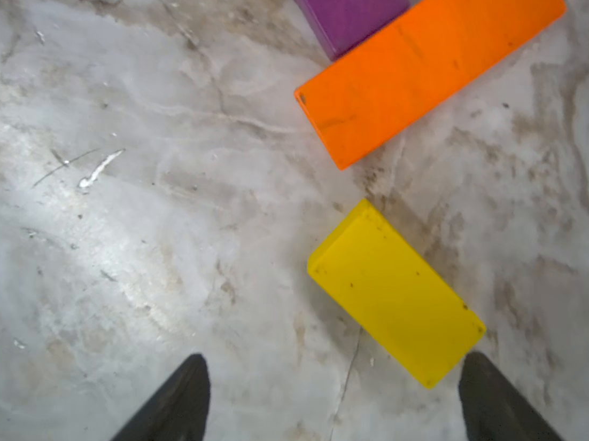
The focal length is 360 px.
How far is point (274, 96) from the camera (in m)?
0.13
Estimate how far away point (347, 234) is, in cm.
11.8
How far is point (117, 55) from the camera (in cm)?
12.1
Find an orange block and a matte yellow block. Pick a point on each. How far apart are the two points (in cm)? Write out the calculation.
Orange block: pixel (413, 64), depth: about 11.4 cm
Matte yellow block: pixel (367, 267), depth: about 11.9 cm
Gap across the image: about 6.3 cm
Depth gap = 11.9 - 11.4 = 0.5 cm
Straight-line distance = sqrt(gap across the image^2 + depth gap^2) = sqrt(6.3^2 + 0.5^2) = 6.3 cm
